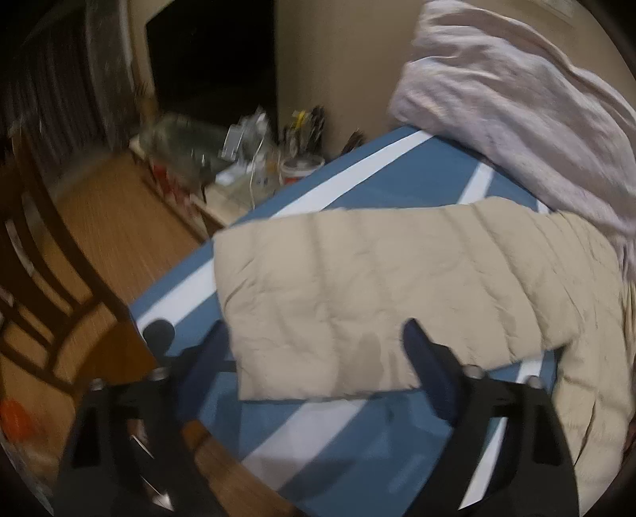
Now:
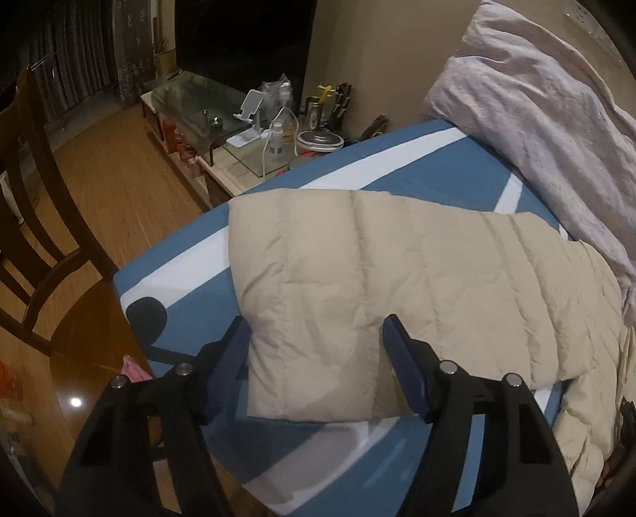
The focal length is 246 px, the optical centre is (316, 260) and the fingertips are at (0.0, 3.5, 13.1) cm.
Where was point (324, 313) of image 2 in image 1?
[290, 312]
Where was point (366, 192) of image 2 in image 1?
[323, 212]
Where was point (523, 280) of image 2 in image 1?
[488, 262]
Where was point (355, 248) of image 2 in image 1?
[313, 259]
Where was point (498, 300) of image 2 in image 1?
[460, 284]
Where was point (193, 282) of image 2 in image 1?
[192, 303]
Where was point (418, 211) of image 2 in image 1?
[371, 220]
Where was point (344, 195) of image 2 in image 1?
[302, 218]
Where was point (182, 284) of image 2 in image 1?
[184, 305]
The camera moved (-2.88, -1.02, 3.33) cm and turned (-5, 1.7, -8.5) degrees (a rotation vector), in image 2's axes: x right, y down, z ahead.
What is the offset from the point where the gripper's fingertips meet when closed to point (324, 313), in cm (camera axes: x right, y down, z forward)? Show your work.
In image 1: (290, 312)
Lens distortion: small
Without the rotation = (290, 312) rotated by (5, -1.7, 8.5) degrees = (277, 285)
Disparity in x = 277 − 324 = -47 px
Pixels from centre = 277 − 316 = -39 px
Depth = (focal length × move right − pixels from centre × move ahead) ÷ disparity = (246 × (-2.88) − (-39) × 3.33) ÷ (-47) = (-708.48 − (-129.87)) ÷ (-47) = -578.61 ÷ (-47) = 12.3 cm
Right of the camera = (x − centre x) × depth ÷ focal length = (324 − 316) × 12.3 ÷ 246 = 0.4 cm
Down from the camera = (y − centre y) × depth ÷ focal length = (313 − 260) × 12.3 ÷ 246 = 2.7 cm
Offset = (right, down, depth) − fingertips = (0.4, 2.7, 12.3) − (0.0, 3.5, 13.1) = (0.4, -0.8, -0.8) cm
Between the fingers? yes
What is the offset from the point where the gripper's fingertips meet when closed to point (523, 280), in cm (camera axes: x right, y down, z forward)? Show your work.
In image 1: (488, 262)
Lens distortion: too large to triangulate
Depth ≈ 15.4 cm
Right of the camera ≈ 17.7 cm
Down from the camera ≈ 1.7 cm
Offset = (right, down, depth) − fingertips = (17.7, 1.7, 15.4) − (0.0, 3.5, 13.1) = (17.7, -1.8, 2.3) cm
Between the fingers? no
